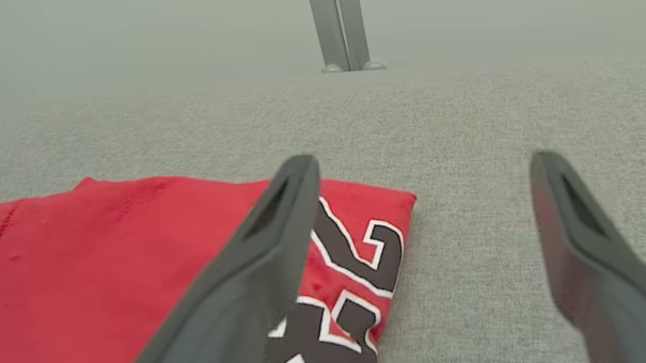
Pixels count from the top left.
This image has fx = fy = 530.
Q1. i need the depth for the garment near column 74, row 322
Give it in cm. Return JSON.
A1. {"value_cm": 24.6}

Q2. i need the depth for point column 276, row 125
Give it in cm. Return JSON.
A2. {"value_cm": 40.5}

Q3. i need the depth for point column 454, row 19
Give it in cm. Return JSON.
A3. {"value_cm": 73.4}

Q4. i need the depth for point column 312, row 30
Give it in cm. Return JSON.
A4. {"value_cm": 80.0}

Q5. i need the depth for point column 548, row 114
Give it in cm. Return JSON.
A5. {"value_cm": 34.1}

